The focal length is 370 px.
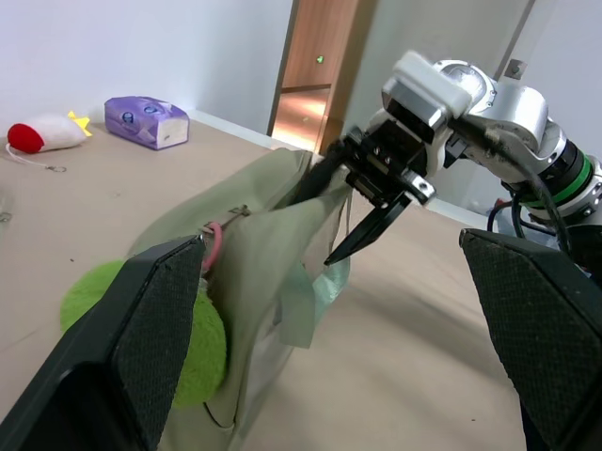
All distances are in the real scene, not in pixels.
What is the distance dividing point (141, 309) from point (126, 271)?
1.4 centimetres

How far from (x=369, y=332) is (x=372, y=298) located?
2.28 inches

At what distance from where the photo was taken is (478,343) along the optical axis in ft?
1.300

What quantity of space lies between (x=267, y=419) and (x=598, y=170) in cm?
35.2

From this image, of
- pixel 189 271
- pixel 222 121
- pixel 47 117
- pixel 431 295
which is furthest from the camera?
pixel 222 121

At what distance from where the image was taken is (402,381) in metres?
0.325

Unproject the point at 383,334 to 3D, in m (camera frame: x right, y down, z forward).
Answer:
(0.083, 0.111, 0.373)

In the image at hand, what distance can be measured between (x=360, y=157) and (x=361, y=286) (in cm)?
21.4

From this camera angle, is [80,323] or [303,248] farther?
[303,248]

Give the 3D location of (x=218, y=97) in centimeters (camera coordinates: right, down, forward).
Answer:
(-22.4, -35.1, 101.1)

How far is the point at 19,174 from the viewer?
0.478 m

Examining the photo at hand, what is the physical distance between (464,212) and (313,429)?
613 millimetres

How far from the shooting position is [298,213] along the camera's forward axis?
20.0 cm

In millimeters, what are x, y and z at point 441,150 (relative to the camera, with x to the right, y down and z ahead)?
(101, -54, 267)

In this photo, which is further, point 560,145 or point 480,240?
point 560,145

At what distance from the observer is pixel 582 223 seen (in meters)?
0.334

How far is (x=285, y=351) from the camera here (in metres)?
0.304

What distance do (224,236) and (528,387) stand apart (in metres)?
0.145

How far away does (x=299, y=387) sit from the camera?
0.295 metres

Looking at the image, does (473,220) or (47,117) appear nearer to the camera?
(47,117)

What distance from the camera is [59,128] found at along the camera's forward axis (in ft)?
1.808

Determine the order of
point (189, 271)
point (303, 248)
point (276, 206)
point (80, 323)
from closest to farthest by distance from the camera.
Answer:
point (80, 323) < point (189, 271) < point (303, 248) < point (276, 206)

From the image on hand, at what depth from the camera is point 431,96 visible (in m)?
0.218
